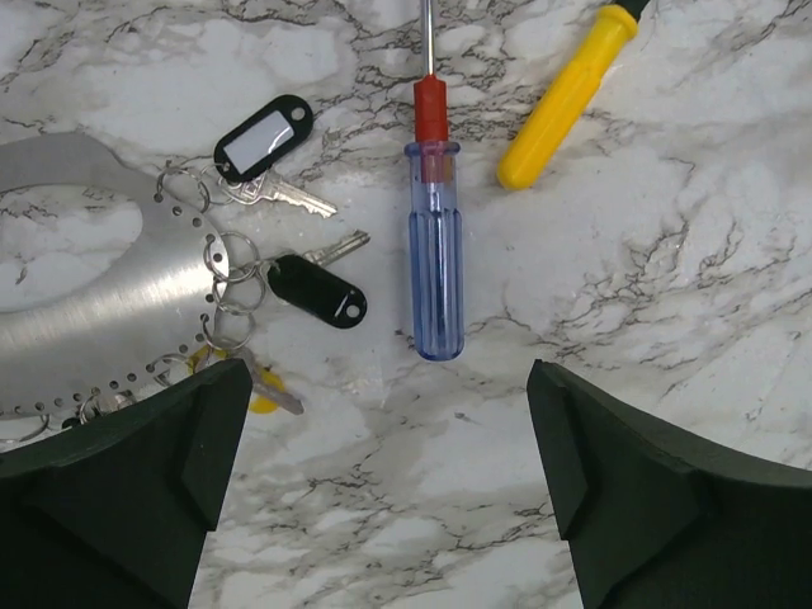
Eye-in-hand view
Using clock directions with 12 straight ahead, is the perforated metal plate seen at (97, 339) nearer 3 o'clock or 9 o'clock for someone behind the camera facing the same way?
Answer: 9 o'clock.
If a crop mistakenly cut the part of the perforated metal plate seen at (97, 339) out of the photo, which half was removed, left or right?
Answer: Left.
